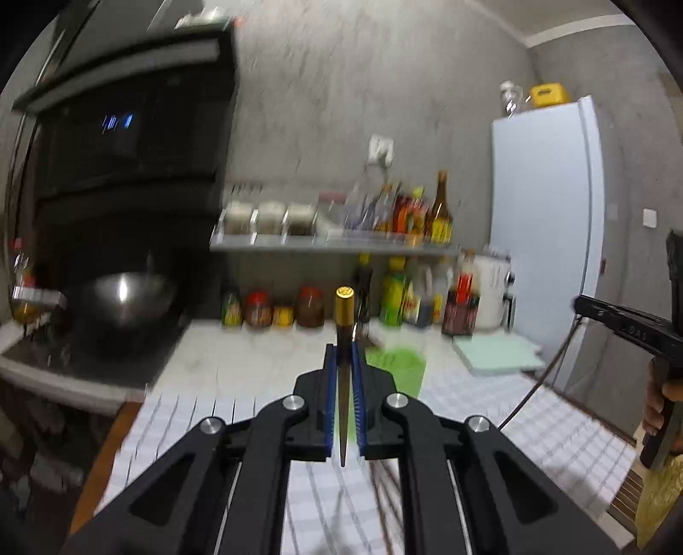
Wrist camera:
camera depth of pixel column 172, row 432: 32.0 cm.
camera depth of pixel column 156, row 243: 66.6 cm.
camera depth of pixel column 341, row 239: 74.6 cm.
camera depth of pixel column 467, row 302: 76.8 cm.
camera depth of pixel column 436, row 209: 82.8 cm.
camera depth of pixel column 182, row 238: 68.8 cm.
